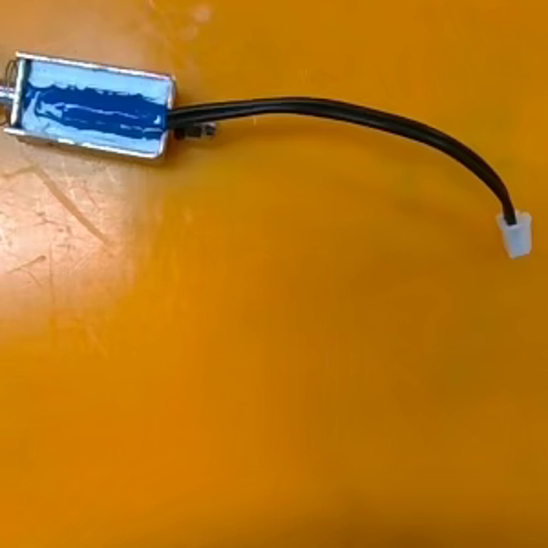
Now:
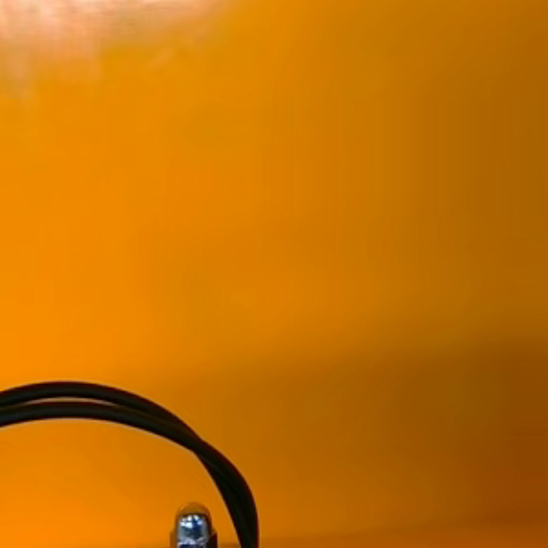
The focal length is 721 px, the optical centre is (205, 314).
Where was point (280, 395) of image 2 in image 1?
out of view
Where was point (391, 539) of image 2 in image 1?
out of view
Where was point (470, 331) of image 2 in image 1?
out of view
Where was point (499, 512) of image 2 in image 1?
out of view
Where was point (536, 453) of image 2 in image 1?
out of view
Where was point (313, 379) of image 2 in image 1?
out of view
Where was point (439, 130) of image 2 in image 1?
out of view
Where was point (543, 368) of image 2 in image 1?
out of view
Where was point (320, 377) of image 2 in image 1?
out of view
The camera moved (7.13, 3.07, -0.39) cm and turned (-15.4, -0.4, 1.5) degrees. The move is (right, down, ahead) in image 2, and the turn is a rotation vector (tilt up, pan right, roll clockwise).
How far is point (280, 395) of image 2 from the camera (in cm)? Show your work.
Match in image 1: out of view, so can't triangulate
Depth by eye ≈ 18.5 cm
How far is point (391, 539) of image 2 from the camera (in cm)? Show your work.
Match in image 1: out of view, so can't triangulate
Depth by eye ≈ 20.0 cm
